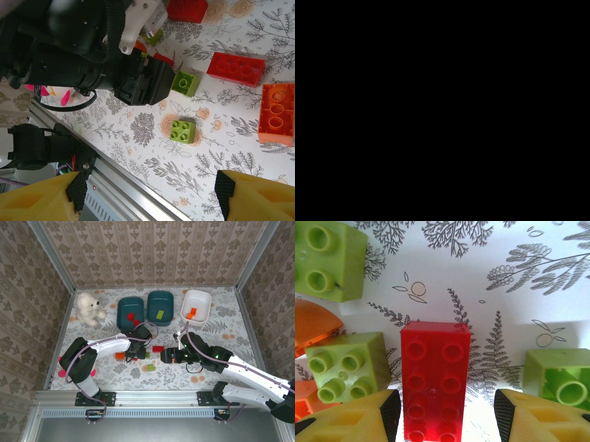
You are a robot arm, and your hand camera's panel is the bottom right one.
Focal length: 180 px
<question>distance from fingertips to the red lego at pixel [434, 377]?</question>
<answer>I'd put it at 1.6 cm.</answer>
